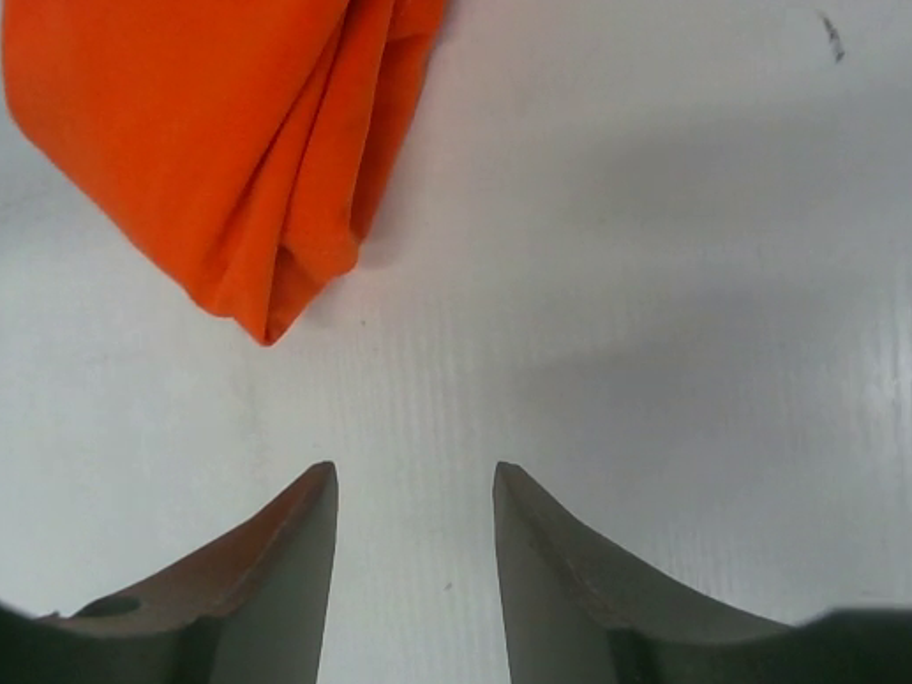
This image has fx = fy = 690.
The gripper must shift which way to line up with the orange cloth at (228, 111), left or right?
left
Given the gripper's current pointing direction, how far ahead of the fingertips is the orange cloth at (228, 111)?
about 13.4 cm
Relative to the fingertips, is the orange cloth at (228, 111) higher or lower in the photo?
higher
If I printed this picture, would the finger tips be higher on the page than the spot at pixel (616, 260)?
no
